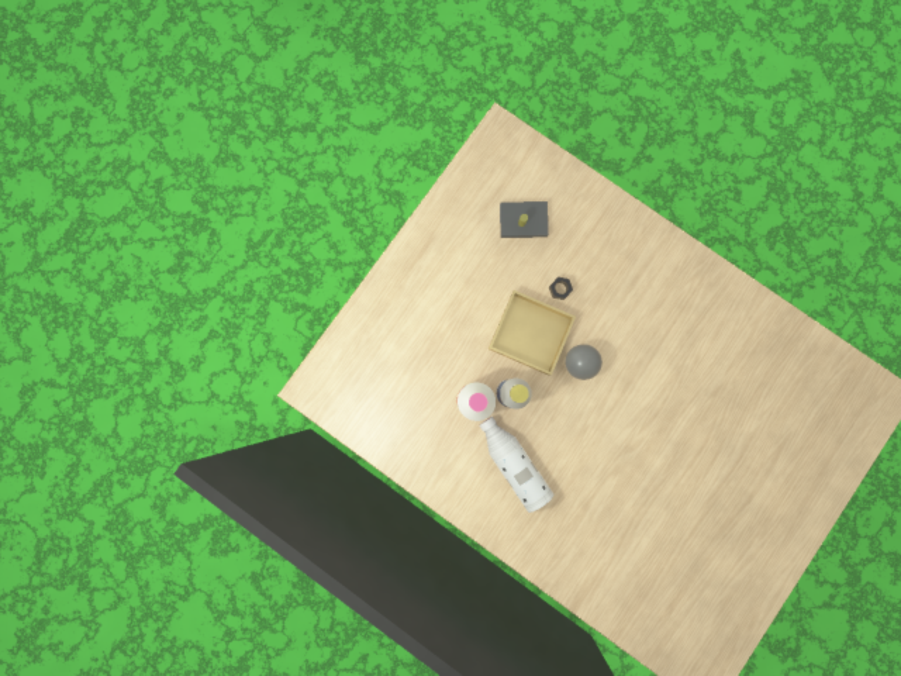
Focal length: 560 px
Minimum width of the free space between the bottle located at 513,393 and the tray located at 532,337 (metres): 0.03 meters
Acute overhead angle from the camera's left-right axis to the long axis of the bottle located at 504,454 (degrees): 56 deg
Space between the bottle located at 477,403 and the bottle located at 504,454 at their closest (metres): 0.01 meters
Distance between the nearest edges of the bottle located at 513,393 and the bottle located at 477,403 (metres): 0.01 meters
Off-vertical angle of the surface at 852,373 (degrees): 90 deg
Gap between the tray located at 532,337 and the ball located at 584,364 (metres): 0.01 meters
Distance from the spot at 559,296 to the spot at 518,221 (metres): 0.16 meters
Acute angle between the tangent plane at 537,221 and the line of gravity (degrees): 90 deg
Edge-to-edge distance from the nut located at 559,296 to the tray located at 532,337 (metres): 0.02 meters
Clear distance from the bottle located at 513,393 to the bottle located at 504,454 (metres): 0.03 meters
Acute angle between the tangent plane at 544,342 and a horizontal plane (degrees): 0 deg
